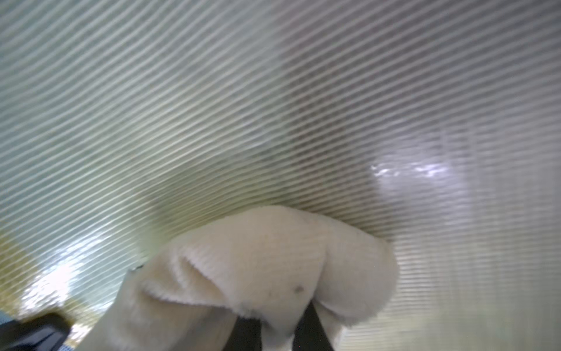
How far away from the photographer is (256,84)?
0.071m

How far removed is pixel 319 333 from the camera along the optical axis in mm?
63

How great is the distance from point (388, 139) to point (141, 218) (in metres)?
0.124

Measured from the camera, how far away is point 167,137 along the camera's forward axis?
85 millimetres

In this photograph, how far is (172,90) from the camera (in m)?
0.077

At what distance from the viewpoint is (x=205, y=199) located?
9.6 centimetres

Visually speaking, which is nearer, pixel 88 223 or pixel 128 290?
pixel 128 290

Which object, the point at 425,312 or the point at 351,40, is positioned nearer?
the point at 351,40

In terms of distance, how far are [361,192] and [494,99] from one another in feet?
0.152

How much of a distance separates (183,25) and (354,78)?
0.196 ft

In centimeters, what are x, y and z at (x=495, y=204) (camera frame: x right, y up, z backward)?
(7.9, -1.0, -7.0)

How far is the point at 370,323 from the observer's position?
0.111 m

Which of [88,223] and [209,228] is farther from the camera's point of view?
[88,223]

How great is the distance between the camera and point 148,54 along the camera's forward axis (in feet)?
0.239

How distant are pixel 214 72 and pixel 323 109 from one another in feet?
0.136

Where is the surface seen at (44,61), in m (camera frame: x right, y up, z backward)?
(-0.098, 0.044, -0.083)

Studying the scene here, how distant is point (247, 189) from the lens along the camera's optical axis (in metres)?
0.090

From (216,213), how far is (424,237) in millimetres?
94

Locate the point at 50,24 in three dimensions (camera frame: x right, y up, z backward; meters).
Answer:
(-0.087, 0.054, -0.076)

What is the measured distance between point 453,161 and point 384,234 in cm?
3.7

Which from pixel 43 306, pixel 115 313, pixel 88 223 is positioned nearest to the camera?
pixel 115 313

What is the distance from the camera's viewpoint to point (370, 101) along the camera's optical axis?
0.215ft

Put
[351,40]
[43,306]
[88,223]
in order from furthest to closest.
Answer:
[43,306] → [88,223] → [351,40]
